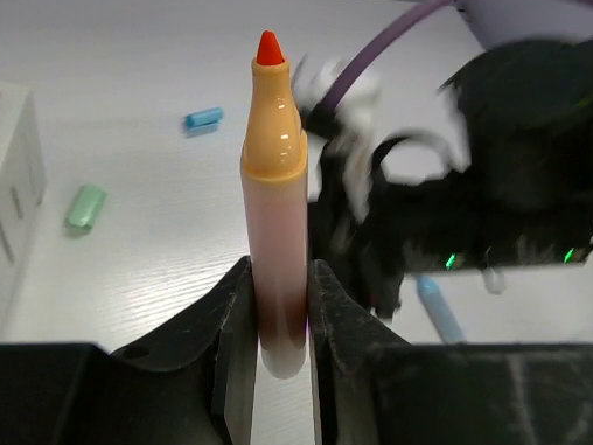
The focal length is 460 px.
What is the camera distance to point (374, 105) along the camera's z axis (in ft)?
0.714

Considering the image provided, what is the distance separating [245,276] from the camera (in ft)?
0.401

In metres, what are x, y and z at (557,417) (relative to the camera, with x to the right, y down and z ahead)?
(0.018, 0.014, 0.031)

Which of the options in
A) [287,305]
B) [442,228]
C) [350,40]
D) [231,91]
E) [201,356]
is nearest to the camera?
[201,356]

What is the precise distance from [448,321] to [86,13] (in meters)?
0.545

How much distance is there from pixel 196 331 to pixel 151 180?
1.309ft

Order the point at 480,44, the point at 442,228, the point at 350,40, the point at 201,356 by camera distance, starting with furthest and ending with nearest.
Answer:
1. the point at 480,44
2. the point at 350,40
3. the point at 442,228
4. the point at 201,356

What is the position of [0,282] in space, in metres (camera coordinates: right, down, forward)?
(-0.205, 0.041, 0.316)

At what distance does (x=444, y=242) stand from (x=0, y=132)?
28.2cm

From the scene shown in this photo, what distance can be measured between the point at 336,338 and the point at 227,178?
0.426 m

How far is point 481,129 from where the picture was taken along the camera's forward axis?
0.619 feet

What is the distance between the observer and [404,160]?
61.0 centimetres

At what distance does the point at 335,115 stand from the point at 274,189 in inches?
5.05

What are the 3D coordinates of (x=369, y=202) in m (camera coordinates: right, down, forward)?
(0.039, -0.011, 0.245)

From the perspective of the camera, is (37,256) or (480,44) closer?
(37,256)

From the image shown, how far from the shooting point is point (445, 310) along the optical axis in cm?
50.1

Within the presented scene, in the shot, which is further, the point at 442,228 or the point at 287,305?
the point at 442,228

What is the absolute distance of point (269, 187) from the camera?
0.097m

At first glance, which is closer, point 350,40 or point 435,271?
point 435,271

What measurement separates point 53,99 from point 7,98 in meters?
0.173

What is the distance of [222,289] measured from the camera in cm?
10.9

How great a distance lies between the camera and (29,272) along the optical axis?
0.379 meters

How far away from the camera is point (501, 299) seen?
0.556 m
